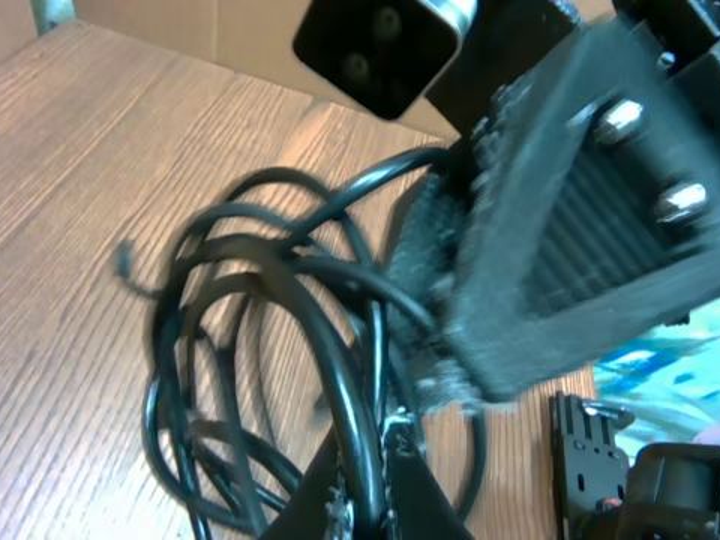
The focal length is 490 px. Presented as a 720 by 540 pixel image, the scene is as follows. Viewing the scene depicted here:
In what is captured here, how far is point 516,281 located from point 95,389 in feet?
1.410

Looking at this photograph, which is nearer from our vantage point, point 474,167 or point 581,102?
point 581,102

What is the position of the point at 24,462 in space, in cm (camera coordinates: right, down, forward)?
(-25.1, 14.5, 37.3)

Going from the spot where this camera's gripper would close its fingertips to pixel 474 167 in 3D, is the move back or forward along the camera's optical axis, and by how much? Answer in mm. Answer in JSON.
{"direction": "forward", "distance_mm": 45}

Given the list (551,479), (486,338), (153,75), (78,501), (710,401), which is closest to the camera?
(486,338)

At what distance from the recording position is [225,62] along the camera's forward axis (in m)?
0.735

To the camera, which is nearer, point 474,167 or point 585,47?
point 585,47

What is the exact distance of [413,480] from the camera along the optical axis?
0.068 metres

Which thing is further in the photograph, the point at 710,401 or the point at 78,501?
the point at 710,401

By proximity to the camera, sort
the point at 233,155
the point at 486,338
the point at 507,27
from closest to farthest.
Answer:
1. the point at 486,338
2. the point at 507,27
3. the point at 233,155

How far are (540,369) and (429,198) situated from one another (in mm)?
69

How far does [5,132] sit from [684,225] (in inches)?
26.77

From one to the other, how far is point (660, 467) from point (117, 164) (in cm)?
60.6

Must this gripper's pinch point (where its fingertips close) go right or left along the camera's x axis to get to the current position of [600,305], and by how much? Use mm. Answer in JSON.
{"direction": "right", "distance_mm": 39}

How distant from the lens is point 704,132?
0.096 metres

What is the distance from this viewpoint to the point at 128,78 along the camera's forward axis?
67.4 centimetres

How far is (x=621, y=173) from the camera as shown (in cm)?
9.4

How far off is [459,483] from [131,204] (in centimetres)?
44.4

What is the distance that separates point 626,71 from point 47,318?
0.490 meters

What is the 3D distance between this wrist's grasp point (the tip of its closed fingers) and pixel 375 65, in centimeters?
10.2

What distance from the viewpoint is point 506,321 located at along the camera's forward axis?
7.7 cm

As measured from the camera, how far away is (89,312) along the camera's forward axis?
457 millimetres

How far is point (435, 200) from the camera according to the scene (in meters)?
0.136

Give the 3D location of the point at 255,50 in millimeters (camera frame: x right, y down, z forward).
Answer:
(-150, -318, 710)

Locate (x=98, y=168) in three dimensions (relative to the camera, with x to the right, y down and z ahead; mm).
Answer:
(-297, -115, 563)

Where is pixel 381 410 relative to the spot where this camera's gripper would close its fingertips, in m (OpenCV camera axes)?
(0.001, -0.007, -0.003)

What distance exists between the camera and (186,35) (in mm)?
715
